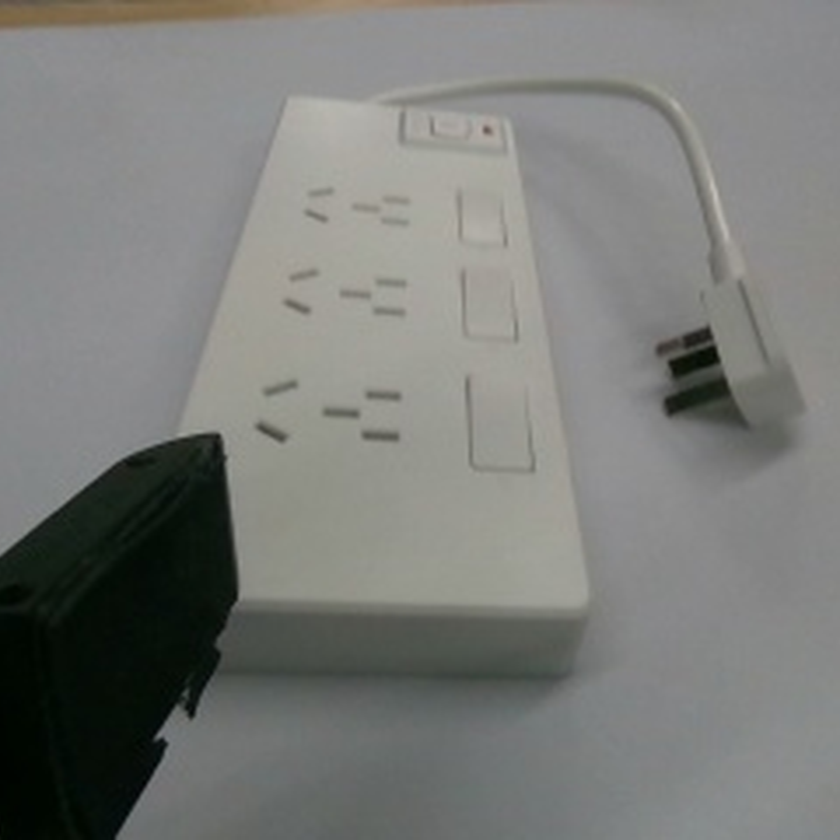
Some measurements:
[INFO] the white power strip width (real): 87 millimetres
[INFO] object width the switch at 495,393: 13 millimetres
